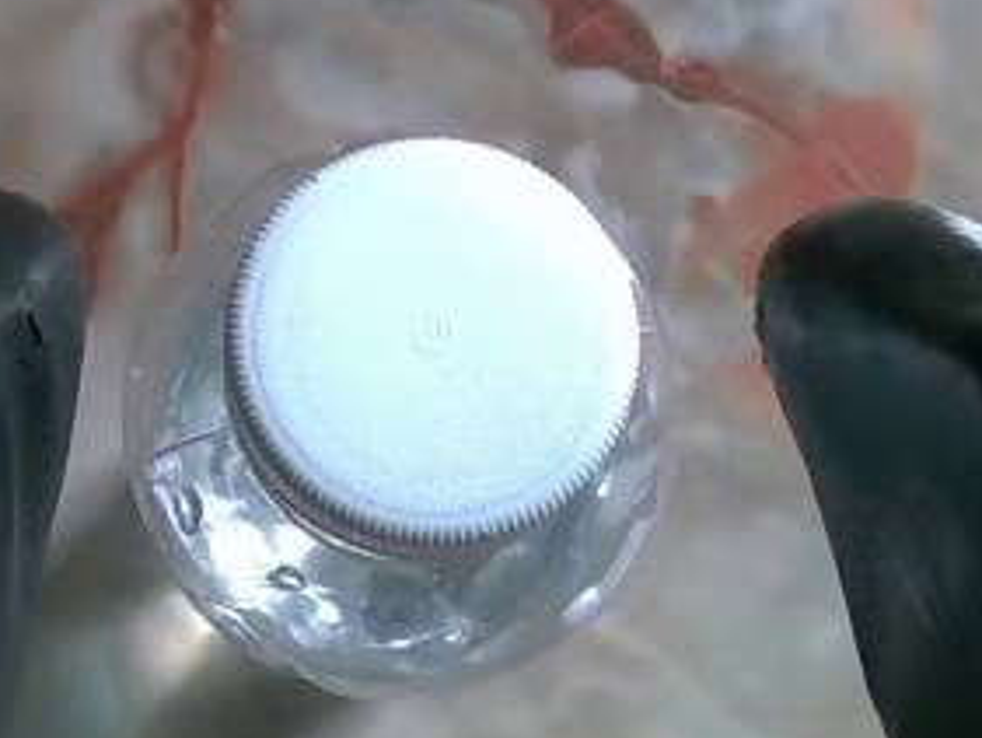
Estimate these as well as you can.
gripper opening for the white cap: 1.1 inches
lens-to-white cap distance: 3.8 inches
